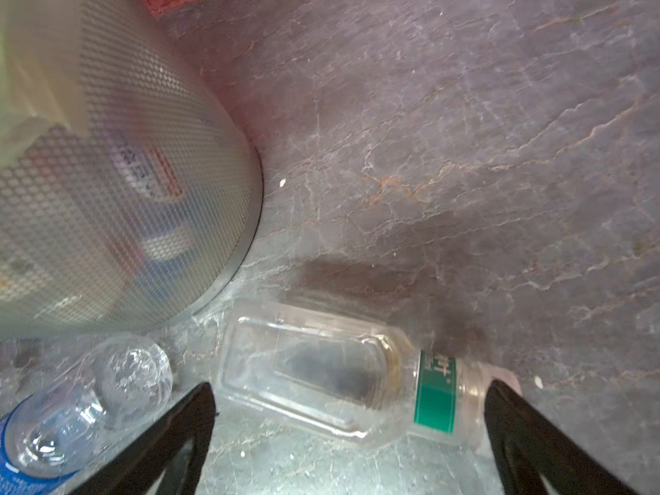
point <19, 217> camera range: 4.8 inches
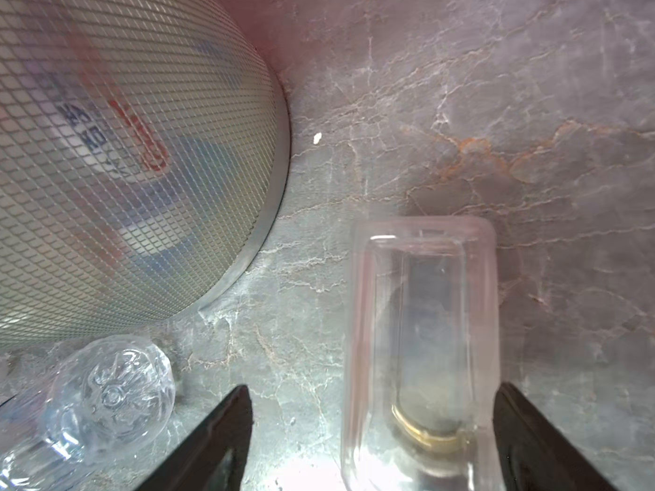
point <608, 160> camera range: 5.2 inches
